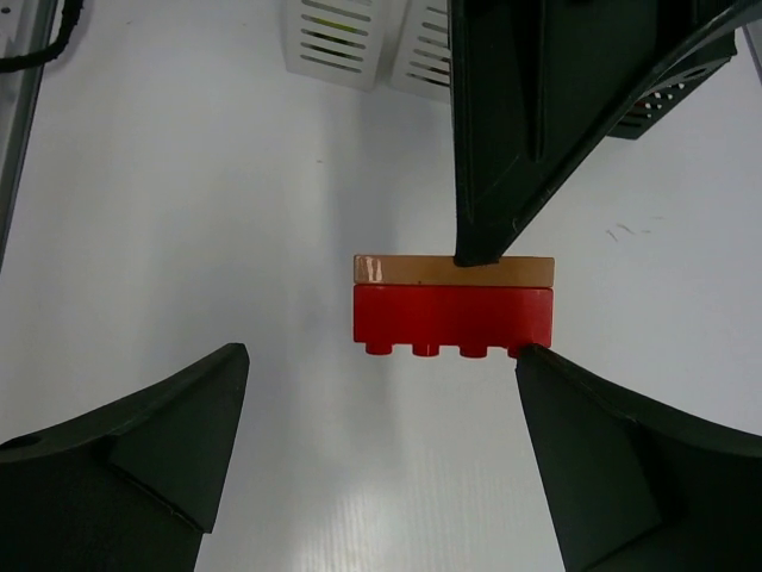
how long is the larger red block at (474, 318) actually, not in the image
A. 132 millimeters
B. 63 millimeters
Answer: B
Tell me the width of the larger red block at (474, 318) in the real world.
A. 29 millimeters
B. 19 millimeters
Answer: B
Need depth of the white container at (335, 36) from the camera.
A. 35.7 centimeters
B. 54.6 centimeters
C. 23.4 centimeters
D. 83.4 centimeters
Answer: A
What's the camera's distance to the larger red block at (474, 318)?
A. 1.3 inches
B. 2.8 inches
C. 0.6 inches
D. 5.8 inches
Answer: D
